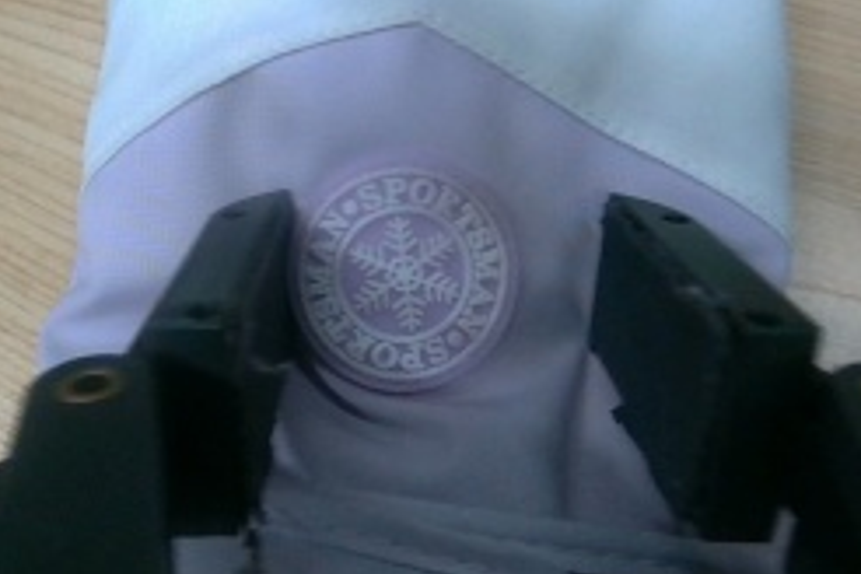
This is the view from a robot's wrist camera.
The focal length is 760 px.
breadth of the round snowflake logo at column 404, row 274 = 2.5 cm
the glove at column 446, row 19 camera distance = 10.4 cm
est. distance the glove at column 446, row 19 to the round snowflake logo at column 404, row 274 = 3.8 cm
